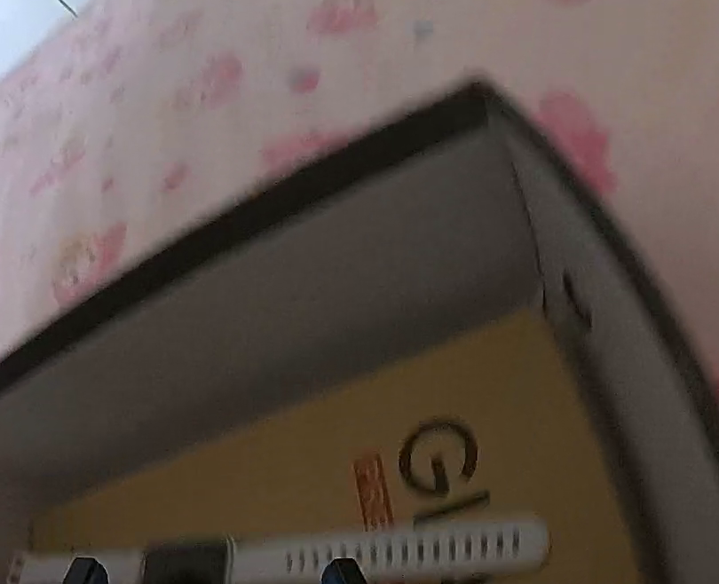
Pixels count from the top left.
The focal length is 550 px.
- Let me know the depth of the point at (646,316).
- 4 inches.
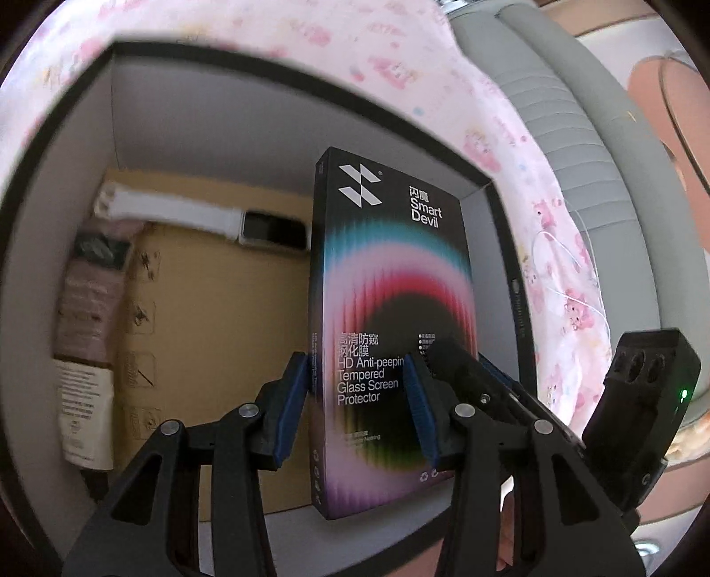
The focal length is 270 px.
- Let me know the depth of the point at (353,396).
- 4 inches.
